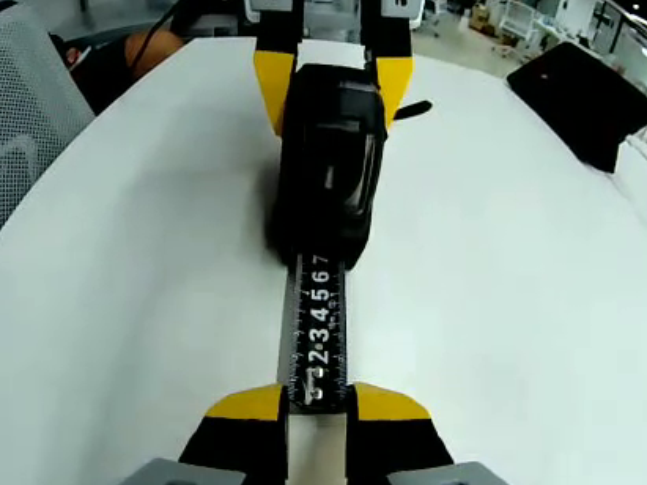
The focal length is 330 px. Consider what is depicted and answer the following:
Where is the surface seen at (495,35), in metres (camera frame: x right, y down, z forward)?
(2.544, -2.984, 3.719)

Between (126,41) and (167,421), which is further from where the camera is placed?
(126,41)

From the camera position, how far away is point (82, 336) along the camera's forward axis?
5.21 inches

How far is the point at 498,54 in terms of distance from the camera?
335.8 centimetres

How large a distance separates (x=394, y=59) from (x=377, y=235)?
10.3cm

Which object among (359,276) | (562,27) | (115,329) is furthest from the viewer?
(562,27)

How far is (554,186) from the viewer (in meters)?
0.27

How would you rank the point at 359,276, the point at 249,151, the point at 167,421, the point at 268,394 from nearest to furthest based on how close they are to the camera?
the point at 268,394, the point at 167,421, the point at 359,276, the point at 249,151

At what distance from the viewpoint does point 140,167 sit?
0.713 feet

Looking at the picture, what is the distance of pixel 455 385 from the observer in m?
0.14

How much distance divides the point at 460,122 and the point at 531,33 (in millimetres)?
4987

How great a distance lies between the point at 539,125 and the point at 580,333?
1.043ft

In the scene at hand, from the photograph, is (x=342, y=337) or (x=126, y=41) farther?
(x=126, y=41)

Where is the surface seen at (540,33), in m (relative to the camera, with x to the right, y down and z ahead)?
(3.107, -2.882, 3.277)

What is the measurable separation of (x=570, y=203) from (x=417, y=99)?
20.0 centimetres

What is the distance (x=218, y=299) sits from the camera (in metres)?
0.16

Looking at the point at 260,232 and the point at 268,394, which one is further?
the point at 260,232

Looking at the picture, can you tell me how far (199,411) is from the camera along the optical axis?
123 mm

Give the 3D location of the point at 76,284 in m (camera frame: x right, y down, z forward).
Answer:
(-0.139, 0.026, 0.150)

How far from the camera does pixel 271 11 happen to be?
140 millimetres

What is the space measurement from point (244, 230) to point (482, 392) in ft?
0.51

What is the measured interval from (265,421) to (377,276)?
113mm

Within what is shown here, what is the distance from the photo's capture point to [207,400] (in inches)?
4.98
